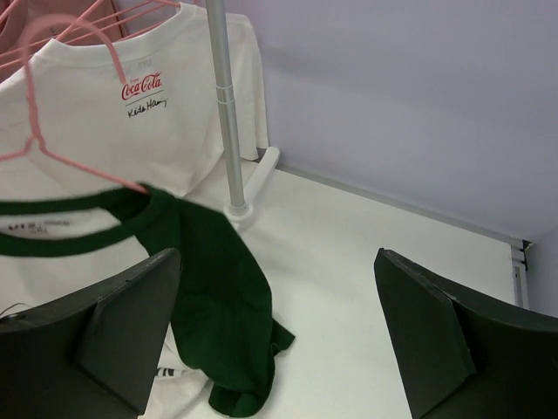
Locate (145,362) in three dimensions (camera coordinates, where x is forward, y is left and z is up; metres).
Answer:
(0.112, 0.043, -0.051)

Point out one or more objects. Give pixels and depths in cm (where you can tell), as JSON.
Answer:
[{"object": "t-shirt", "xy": [218, 279], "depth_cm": 43.7}, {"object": "hanger", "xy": [31, 93]}, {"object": "white Coca-Cola shirt", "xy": [157, 131], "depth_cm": 54.1}]

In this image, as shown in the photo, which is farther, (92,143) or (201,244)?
(92,143)

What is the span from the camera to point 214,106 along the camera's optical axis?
58.5 cm

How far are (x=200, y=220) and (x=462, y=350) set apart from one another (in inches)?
13.28

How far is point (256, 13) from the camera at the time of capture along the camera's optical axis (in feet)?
1.811

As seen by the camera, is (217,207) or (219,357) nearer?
(219,357)

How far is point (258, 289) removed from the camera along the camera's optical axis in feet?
1.509

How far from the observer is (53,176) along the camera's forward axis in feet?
1.563

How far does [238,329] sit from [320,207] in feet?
1.025

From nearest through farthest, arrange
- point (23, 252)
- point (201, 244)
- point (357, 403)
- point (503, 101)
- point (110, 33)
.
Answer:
point (23, 252)
point (201, 244)
point (357, 403)
point (503, 101)
point (110, 33)

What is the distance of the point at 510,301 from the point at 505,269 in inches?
2.58

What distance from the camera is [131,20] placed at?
63.1 cm

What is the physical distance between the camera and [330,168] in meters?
0.732

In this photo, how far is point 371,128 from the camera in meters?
0.628

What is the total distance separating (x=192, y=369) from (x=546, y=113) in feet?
2.040

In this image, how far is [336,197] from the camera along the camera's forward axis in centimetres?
70.4

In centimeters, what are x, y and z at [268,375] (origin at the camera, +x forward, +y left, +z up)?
(46.1, 1.1, -22.6)
